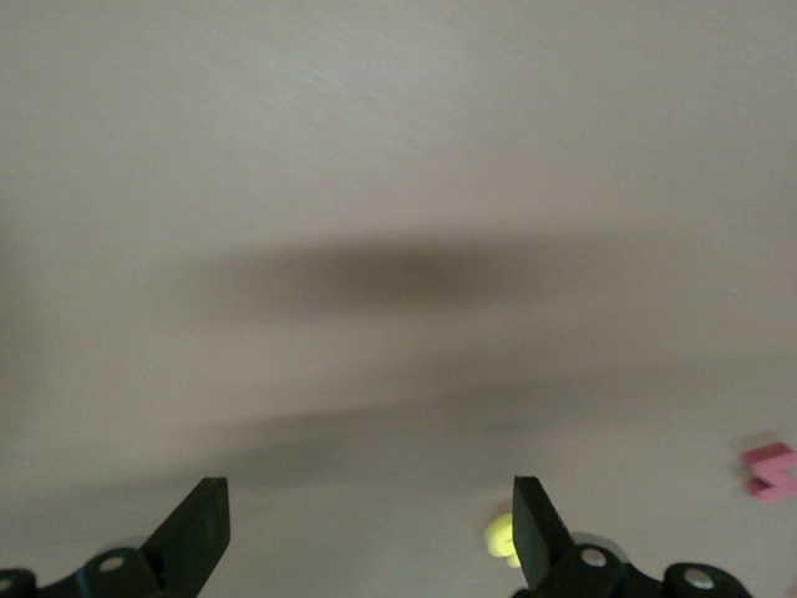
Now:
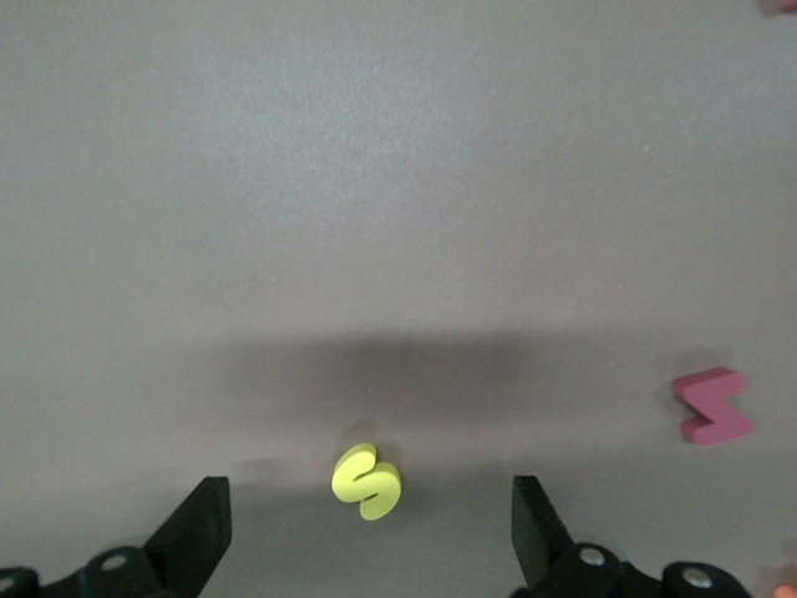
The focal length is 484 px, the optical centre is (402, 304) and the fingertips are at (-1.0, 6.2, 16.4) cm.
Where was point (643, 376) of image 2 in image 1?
[716, 449]
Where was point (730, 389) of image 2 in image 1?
[788, 463]
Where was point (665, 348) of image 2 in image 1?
[738, 431]
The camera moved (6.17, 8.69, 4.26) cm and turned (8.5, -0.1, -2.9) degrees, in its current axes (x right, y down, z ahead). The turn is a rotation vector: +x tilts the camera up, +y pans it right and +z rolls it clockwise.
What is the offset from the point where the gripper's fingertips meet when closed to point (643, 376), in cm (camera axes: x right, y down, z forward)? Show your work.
In image 1: (716, 449)
Lens distortion: small
Corrected for the turn = (716, 449) rotated by (-8.5, 0.1, 2.9) degrees = (726, 549)
Disparity in y = 549 - 376 = 173 px
Pixels from centre = 549 - 304 = 245 px
Depth = (focal length * move down - pixels from centre * move ahead) / disparity = (484 * 8.69 - 245 * 4.26) / 173 = (4205.96 - 1043.7) / 173 = 3162.26 / 173 = 18.3 cm
Right of the camera = (x - centre x) * depth / focal length = (643 - 402) * 18.3 / 484 = 9.1 cm
Down from the camera = (y - centre y) * depth / focal length = (376 - 304) * 18.3 / 484 = 2.7 cm
From the fingertips = (right, down, depth) - fingertips = (9.1, 2.7, 18.3) - (-1.0, 6.2, 16.4) = (10.1, -3.5, 1.9) cm
Between the fingers? no
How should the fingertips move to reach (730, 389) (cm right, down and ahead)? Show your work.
In image 1: (788, 463)
Lens distortion: small
Corrected for the turn = (788, 463) rotated by (-8.5, 0.1, 2.9) degrees = (804, 569)
Disparity in y = 569 - 389 = 180 px
Pixels from centre = 569 - 304 = 265 px
Depth = (focal length * move down - pixels from centre * move ahead) / disparity = (484 * 8.69 - 265 * 4.26) / 180 = (4205.96 - 1128.9) / 180 = 3077.06 / 180 = 17.1 cm
Right of the camera = (x - centre x) * depth / focal length = (730 - 402) * 17.1 / 484 = 11.6 cm
Down from the camera = (y - centre y) * depth / focal length = (389 - 304) * 17.1 / 484 = 3.0 cm
From the fingertips = (right, down, depth) - fingertips = (11.6, 3.0, 17.1) - (-1.0, 6.2, 16.4) = (12.6, -3.2, 0.7) cm
Between the fingers? no
